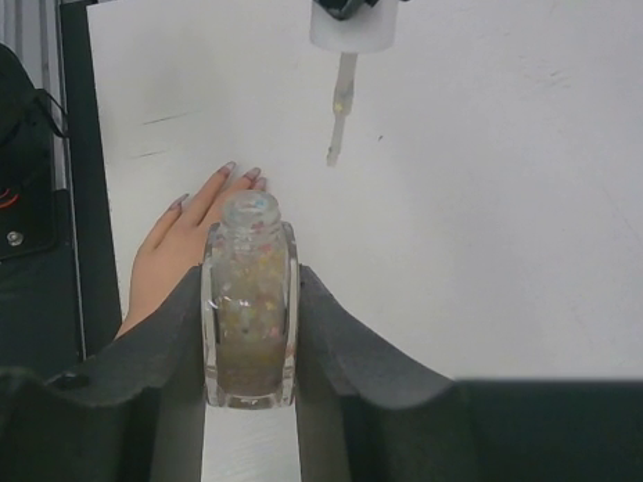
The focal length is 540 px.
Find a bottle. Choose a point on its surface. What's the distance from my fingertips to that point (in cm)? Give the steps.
Where the fingertips would meet: at (251, 281), depth ≈ 14.9 cm
Bottle: at (250, 265), depth ≈ 11.2 cm
Forward = object depth − fingertip depth = 11.2 − 14.9 = -3.7 cm
Right of the fingertips ≈ 0.0 cm
Down from the fingertips ≈ -0.8 cm
Distance = √(forward² + right² + down²) = √((-3.7)² + 0.0² + (-0.8)²) = 3.8 cm
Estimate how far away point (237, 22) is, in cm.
62.3
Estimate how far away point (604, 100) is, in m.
0.536
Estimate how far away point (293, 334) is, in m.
0.114
